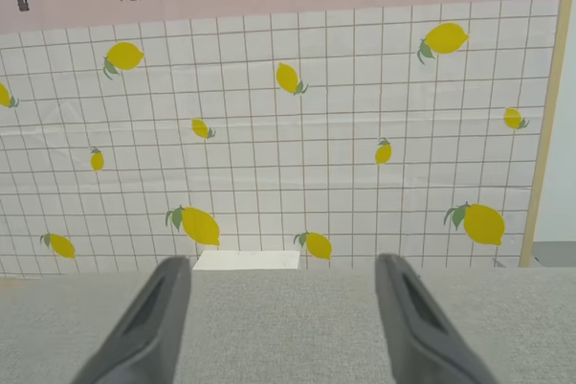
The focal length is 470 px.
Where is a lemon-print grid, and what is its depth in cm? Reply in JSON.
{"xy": [284, 176], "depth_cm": 97.7}
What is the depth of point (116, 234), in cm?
109.1
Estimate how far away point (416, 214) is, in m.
0.972
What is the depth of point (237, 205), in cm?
101.8
